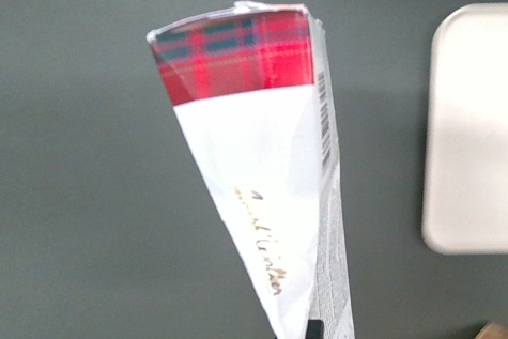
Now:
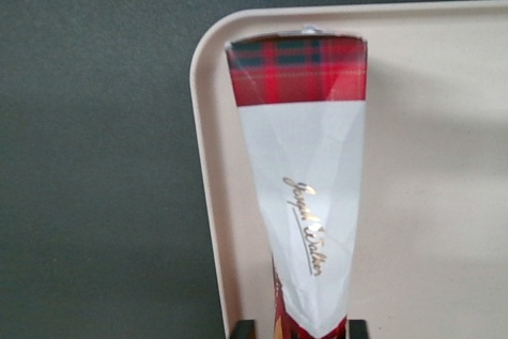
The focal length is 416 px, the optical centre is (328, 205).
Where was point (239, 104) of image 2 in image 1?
moved
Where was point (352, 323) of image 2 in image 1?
on the gripper
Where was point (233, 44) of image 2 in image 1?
moved
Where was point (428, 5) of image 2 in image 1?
out of view
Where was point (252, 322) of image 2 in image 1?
on the gripper
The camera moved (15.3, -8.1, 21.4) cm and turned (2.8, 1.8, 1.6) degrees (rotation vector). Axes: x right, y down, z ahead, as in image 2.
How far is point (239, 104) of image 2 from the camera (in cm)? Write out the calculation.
Same point in image 1: it moved, so can't triangulate
Depth by eye ~ 12.2 cm
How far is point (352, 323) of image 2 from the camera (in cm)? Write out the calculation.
Same point in image 1: it moves with the camera, so can't triangulate
Depth by eye ~ 14.8 cm
